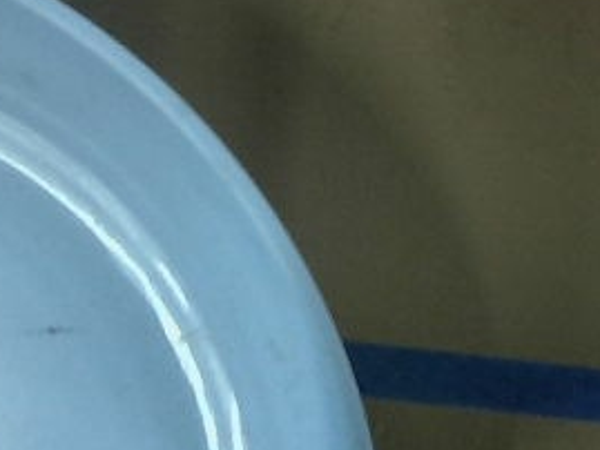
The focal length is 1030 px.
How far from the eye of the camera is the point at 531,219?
7.14 inches

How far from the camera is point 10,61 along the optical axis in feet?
0.576

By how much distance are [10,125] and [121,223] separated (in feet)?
0.085

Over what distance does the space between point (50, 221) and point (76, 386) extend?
0.031m

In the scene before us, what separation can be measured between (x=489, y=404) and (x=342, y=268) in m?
0.036

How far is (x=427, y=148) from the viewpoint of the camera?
0.587 ft

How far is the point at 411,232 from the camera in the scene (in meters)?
0.182

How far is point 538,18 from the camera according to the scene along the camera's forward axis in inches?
6.90

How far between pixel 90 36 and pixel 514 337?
0.297 feet

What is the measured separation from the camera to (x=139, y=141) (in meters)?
0.175

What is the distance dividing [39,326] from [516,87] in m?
0.095

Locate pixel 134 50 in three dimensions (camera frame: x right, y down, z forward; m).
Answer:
(-0.028, -0.030, 0.176)

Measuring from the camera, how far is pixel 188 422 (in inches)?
7.45

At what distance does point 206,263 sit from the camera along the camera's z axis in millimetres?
180

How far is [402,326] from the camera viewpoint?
18.4 centimetres

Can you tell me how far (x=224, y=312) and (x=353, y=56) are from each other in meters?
0.050

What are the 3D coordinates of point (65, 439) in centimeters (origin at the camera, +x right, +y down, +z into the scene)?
(-4.3, 3.9, 19.1)

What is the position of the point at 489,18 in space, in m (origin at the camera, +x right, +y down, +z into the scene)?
(0.032, -0.035, 0.175)
